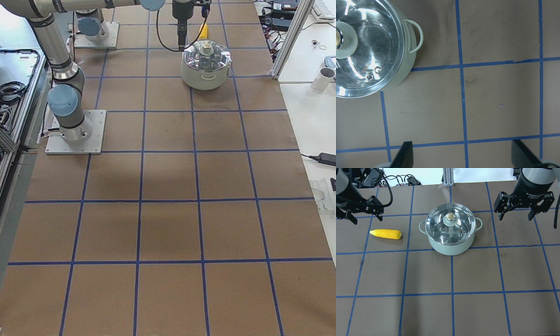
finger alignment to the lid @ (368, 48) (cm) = 19.4 to the left and 11.8 up
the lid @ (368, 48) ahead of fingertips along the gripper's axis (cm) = 21.5
